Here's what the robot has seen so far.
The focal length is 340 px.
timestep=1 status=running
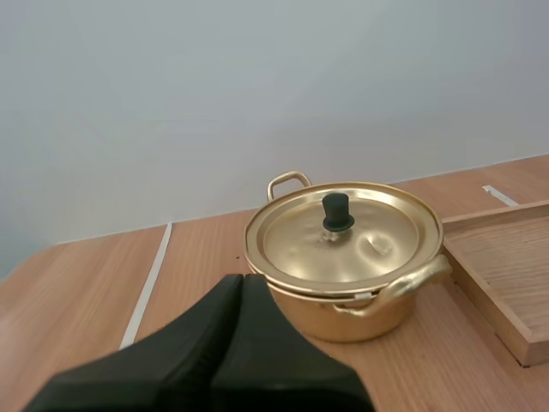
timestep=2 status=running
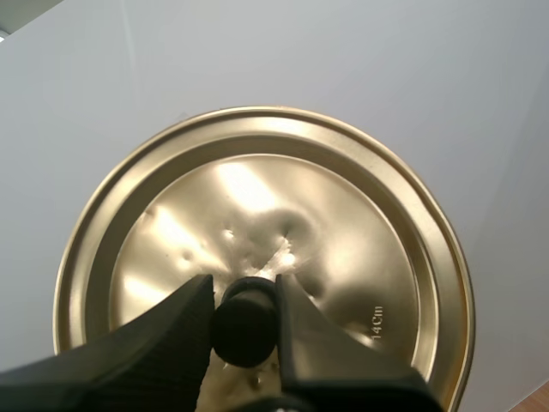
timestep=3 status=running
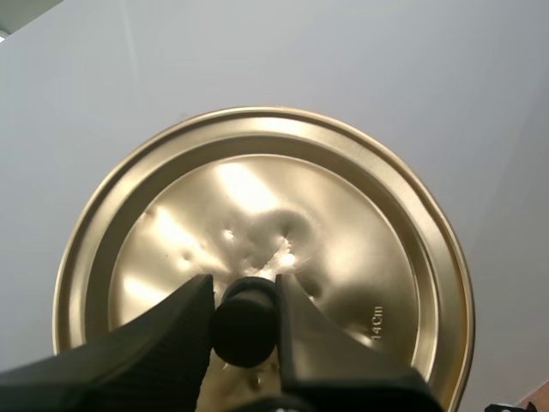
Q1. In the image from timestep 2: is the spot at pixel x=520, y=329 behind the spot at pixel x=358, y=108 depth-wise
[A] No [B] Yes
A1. B

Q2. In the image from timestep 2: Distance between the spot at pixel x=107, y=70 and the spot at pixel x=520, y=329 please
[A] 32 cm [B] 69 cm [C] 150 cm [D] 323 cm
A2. B

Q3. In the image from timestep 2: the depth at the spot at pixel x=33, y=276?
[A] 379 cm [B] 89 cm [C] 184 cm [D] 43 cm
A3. D

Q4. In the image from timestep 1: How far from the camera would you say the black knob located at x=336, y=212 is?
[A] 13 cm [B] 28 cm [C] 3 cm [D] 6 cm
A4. B

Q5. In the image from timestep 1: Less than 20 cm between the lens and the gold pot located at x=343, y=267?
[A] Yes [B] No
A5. B

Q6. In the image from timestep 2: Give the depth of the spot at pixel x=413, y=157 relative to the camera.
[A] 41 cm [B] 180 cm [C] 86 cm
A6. A

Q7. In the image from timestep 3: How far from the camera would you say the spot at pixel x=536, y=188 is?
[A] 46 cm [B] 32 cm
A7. A

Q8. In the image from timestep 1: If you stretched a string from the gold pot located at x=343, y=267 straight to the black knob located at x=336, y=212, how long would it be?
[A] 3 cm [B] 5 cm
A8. B

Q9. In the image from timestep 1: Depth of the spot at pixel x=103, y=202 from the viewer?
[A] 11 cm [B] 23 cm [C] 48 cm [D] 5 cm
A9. C

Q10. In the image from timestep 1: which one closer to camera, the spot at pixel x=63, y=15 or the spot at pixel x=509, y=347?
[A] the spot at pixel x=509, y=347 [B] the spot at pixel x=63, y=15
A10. A

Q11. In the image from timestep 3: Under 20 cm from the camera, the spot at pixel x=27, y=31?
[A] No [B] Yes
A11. A

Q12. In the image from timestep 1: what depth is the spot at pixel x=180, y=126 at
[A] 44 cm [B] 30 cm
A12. A

